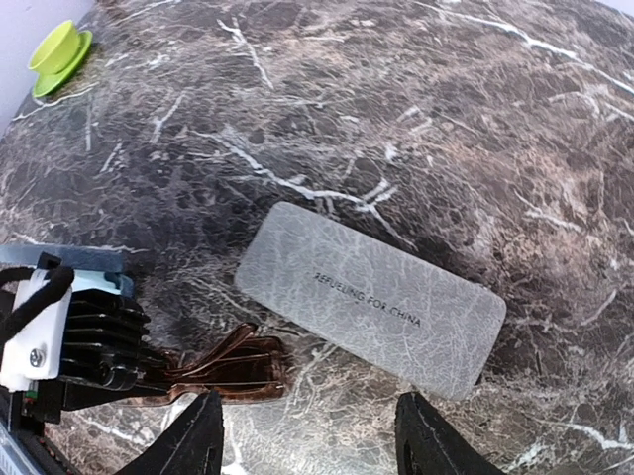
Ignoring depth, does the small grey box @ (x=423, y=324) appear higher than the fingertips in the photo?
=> Yes.
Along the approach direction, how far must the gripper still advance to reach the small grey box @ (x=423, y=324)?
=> 7.7 cm.
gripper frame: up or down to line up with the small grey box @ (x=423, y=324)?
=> Down.
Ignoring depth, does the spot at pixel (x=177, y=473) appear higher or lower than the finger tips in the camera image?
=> Lower.
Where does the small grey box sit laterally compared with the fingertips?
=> Right: 6.3 cm.
